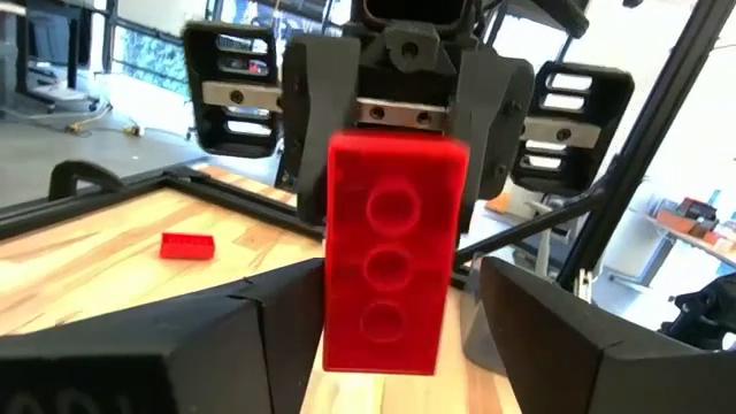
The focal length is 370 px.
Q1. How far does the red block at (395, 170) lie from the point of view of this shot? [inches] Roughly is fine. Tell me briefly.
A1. Looking through the camera, the red block at (395, 170) is about 4 inches away.

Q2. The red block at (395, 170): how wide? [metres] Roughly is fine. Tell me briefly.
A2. Measured across, the red block at (395, 170) comes to 0.03 metres.

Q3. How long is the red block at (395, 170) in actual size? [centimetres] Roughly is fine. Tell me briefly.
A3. The overall length of the red block at (395, 170) works out to 7 centimetres.

